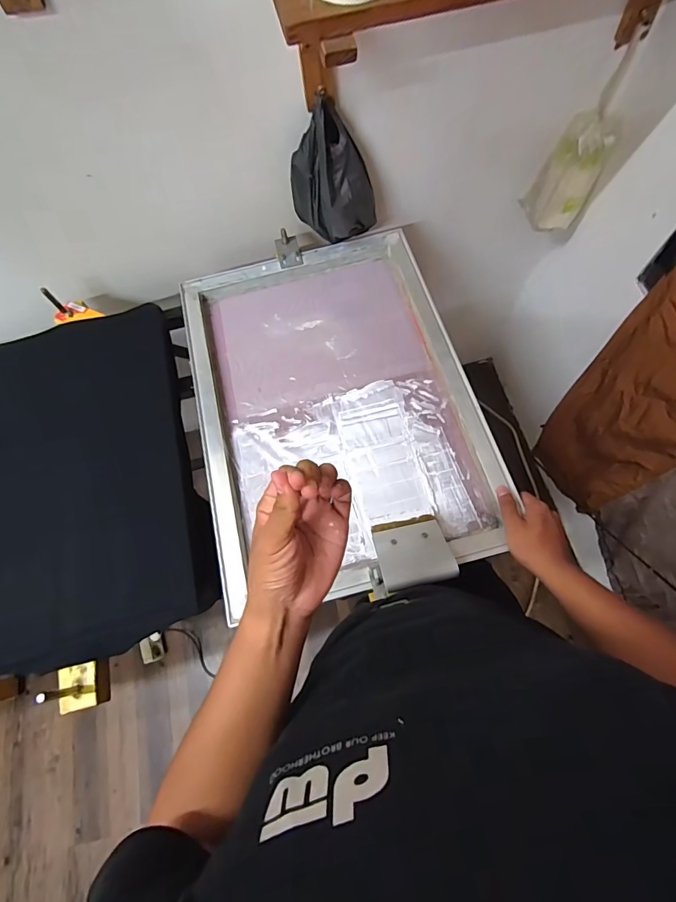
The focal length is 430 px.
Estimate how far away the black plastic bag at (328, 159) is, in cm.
82.0
